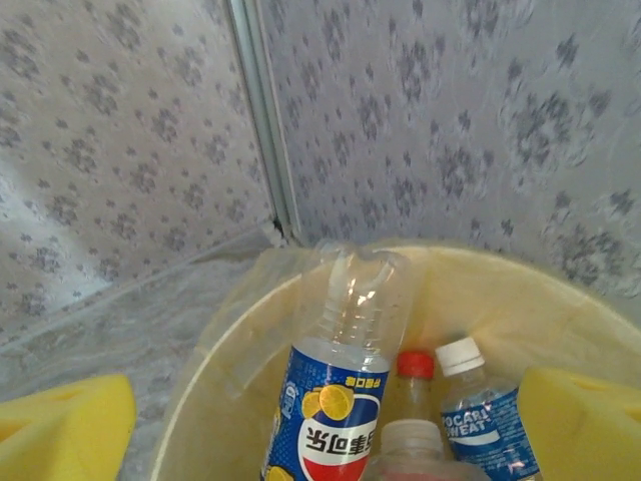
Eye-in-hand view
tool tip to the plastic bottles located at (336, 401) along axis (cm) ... 7.2
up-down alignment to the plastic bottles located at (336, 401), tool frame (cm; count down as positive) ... 8.2
